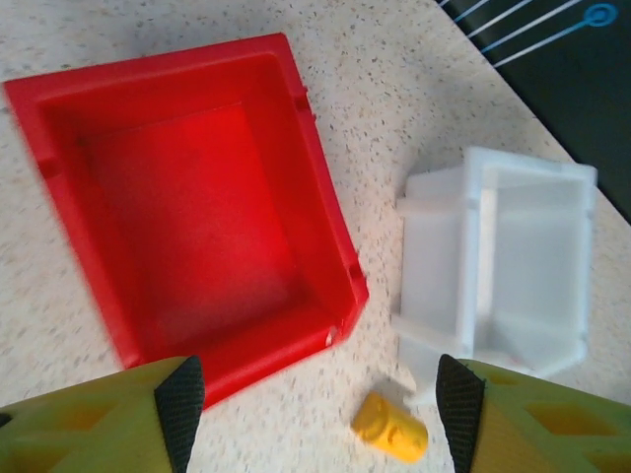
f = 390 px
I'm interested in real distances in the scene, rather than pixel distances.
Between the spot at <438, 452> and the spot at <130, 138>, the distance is 34.0 cm.
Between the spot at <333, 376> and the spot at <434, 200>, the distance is 14.8 cm.
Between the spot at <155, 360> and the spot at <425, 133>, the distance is 25.5 cm.
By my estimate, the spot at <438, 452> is 32.6 cm from the camera.
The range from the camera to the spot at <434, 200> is 26.0 cm.
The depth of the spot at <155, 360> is 18.6 cm.
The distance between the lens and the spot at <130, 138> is 22.7 cm.
